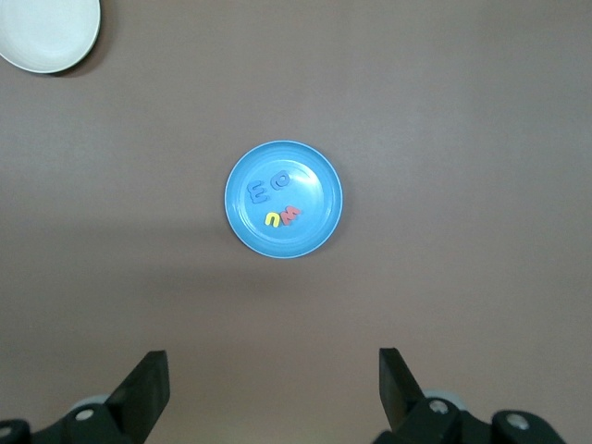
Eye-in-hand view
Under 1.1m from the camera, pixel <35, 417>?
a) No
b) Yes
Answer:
b
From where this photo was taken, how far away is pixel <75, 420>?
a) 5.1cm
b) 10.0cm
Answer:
b
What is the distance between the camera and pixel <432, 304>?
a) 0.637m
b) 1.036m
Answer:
a
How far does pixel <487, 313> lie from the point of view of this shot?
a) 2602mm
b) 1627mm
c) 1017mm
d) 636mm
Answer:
d
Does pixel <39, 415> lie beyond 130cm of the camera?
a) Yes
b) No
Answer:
b
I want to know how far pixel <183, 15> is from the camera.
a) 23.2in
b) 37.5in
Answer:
a
